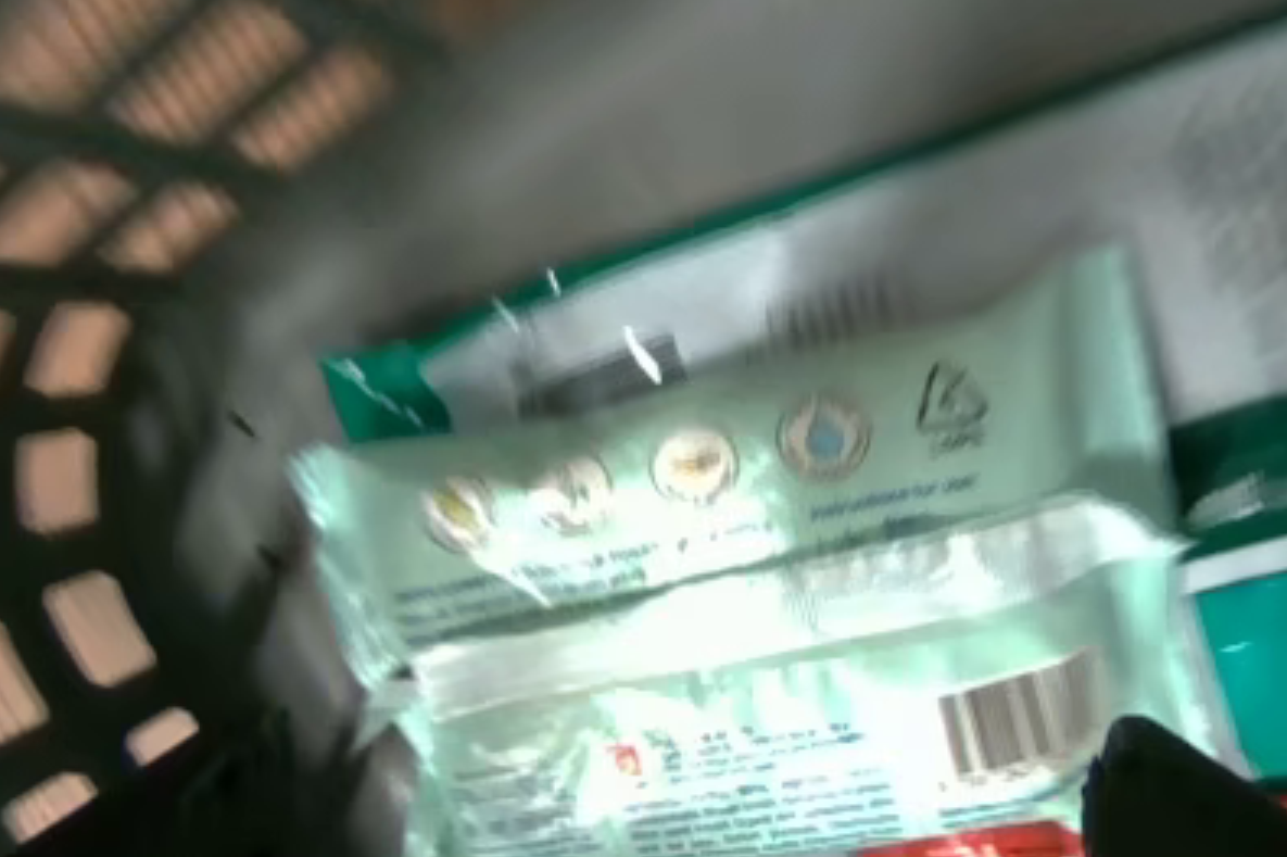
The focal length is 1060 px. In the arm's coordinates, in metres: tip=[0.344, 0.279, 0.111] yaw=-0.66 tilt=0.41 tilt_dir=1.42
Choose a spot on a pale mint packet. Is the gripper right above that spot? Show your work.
Pale mint packet: at (884, 435)
Spot straight below the gripper: (774, 601)
Error right in the picture ~ 0.014 m
Error up in the picture ~ 0.024 m
Picture right, in the arm's axes = (cos(yaw), sin(yaw)) = (cos(-0.66), sin(-0.66)) = (0.790, -0.613)
Picture up, in the arm's axes = (-sin(yaw), cos(yaw)) = (0.613, 0.790)
Move = error right * picture right + error up * picture up = 0.014 * (0.790, -0.613) + 0.024 * (0.613, 0.790) = (0.026, 0.010) m
Goal = tip + move = (0.344, 0.279) + (0.026, 0.010) = (0.370, 0.289) m
Distance to move = sqrt(0.026**2 + 0.010**2) = 0.028 m
Lined up (within 0.02 m)? 0.028 >= 0.02, so no
